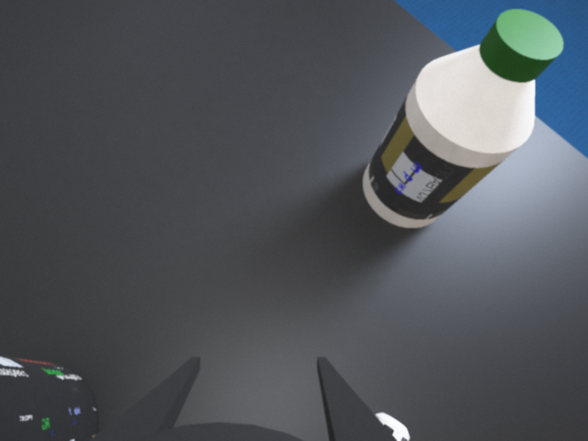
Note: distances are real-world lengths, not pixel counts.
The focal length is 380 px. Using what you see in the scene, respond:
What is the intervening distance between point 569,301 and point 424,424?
13.9 centimetres

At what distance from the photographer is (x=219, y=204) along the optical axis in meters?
0.263

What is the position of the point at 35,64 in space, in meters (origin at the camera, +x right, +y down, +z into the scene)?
(-0.198, -0.120, 0.292)

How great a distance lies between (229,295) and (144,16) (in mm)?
253

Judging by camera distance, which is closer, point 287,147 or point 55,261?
point 55,261

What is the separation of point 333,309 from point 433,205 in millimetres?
92

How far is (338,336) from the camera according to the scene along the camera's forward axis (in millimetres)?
237

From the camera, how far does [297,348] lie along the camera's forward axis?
231mm

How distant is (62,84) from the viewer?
287 millimetres

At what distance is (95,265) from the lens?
0.236 meters

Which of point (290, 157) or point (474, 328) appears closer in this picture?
point (474, 328)

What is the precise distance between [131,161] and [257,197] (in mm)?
92

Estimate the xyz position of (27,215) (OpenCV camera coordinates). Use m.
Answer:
(-0.171, -0.003, 0.244)

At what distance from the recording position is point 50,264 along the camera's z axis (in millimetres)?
233

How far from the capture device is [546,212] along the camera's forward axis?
29.5 cm

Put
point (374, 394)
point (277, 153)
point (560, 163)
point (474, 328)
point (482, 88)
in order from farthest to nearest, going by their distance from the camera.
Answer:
point (560, 163) > point (277, 153) > point (474, 328) > point (374, 394) > point (482, 88)

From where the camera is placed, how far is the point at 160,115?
287 mm

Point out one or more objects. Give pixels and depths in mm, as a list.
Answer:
- bottle (460, 120): 183 mm
